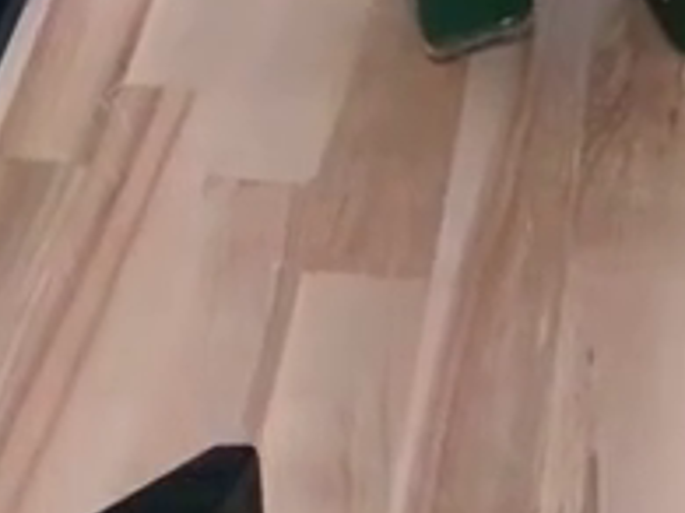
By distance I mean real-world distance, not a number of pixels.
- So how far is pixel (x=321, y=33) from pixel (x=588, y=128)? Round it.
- 11 centimetres
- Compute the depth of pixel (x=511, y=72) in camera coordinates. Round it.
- 42 centimetres
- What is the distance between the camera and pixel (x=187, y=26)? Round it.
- 46 centimetres
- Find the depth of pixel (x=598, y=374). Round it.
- 35 centimetres
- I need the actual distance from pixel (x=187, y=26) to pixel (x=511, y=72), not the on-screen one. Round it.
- 13 centimetres
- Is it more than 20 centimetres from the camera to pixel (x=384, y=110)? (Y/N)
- Y
